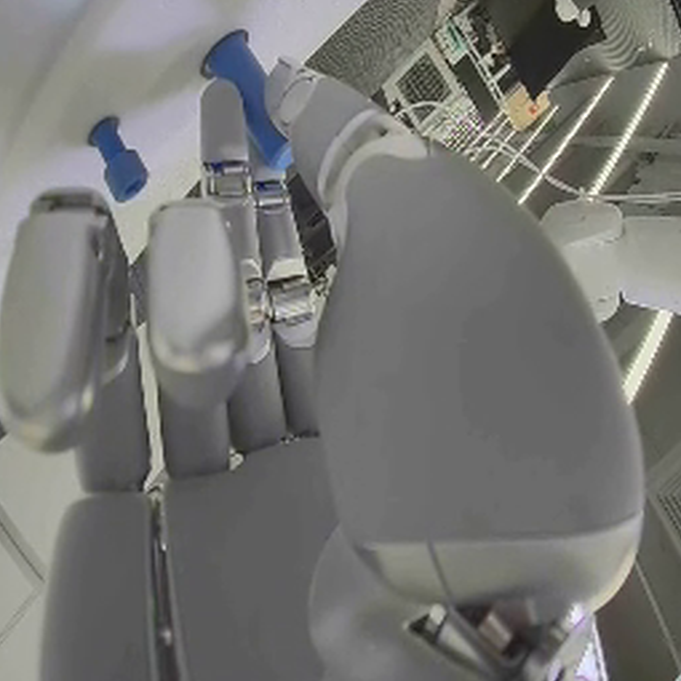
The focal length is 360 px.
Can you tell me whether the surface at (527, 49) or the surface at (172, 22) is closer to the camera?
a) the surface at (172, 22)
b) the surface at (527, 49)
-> a)
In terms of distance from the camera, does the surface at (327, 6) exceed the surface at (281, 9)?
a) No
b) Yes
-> b)
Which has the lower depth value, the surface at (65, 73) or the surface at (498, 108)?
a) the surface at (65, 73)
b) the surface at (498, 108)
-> a)
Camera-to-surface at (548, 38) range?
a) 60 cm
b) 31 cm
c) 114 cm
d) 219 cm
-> d)
